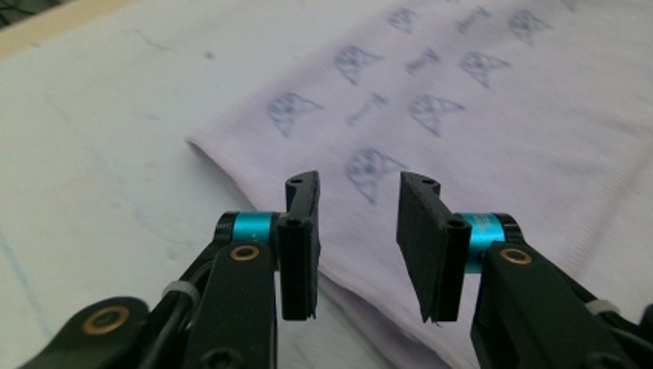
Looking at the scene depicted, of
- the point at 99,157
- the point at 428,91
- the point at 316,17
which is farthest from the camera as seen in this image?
the point at 316,17

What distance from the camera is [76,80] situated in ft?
0.685

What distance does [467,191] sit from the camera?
0.168 m

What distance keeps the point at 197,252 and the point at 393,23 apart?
0.198 meters

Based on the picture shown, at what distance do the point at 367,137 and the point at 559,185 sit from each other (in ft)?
0.338

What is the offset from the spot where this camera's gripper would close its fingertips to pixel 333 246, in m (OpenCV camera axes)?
(-0.007, 0.022, 0.040)

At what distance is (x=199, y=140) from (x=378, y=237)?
0.357 feet

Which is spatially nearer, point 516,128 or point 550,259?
point 550,259

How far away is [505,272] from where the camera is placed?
0.065 meters

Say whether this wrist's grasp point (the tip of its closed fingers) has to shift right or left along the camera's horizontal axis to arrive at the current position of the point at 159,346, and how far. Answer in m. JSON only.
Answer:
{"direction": "left", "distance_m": 0.037}

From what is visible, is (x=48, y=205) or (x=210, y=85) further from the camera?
(x=210, y=85)

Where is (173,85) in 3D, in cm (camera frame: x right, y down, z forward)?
(-9.4, -6.1, 20.7)

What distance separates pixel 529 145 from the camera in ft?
0.609

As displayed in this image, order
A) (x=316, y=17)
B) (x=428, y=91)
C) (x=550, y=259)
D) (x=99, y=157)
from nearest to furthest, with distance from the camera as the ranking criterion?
1. (x=550, y=259)
2. (x=99, y=157)
3. (x=428, y=91)
4. (x=316, y=17)

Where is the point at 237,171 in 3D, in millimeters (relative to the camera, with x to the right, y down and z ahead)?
(-45, -6, 173)

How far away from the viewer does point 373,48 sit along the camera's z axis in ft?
0.730

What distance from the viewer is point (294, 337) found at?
133 millimetres

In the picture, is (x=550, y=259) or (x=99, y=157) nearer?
(x=550, y=259)

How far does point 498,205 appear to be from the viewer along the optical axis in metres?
0.163

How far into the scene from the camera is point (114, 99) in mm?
201

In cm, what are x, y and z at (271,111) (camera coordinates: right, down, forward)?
(-3.1, -4.2, 19.5)

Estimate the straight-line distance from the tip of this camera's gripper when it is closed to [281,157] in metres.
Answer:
0.077

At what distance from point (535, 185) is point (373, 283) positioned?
0.331 feet

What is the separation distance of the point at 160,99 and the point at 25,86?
0.290 ft

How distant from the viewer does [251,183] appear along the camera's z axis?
16.8cm

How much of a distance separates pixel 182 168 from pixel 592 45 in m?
0.285

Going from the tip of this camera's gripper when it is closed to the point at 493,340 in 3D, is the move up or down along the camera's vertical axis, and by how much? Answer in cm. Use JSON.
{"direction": "down", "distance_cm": 2.6}
